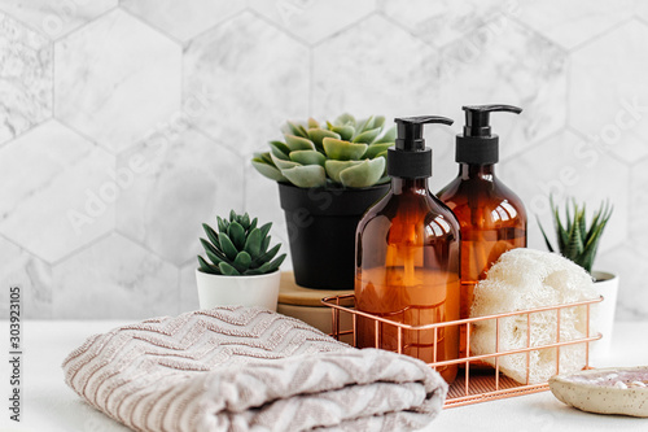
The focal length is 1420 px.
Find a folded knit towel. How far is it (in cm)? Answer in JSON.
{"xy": [248, 376], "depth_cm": 95.7}
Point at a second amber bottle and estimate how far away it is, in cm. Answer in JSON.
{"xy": [410, 257], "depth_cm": 109.9}
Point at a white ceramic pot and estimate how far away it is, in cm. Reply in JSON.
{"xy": [604, 315], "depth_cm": 125.9}
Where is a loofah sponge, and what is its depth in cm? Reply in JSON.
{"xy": [529, 293], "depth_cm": 112.6}
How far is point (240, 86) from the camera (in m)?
1.392
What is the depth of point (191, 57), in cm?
138.5
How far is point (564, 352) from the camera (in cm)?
115.5
